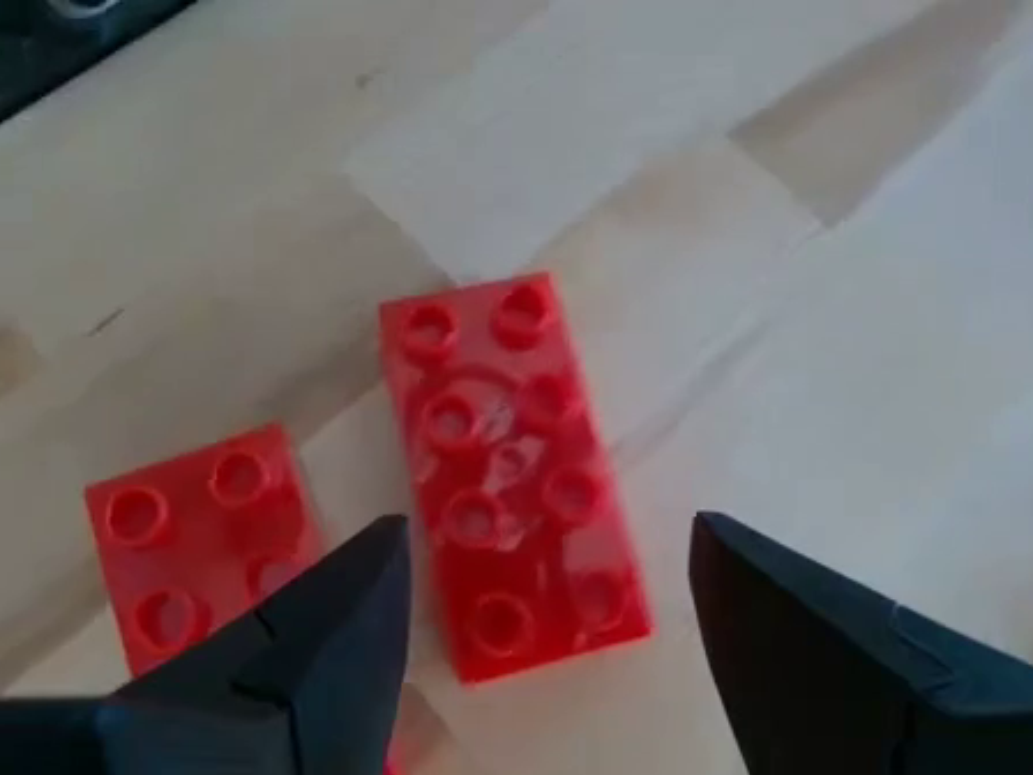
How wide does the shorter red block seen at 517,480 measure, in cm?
It measures about 3.1 centimetres.
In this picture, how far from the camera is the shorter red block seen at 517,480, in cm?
Estimated at 12.0 centimetres.
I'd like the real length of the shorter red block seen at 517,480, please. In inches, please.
Estimated 2.5 inches.
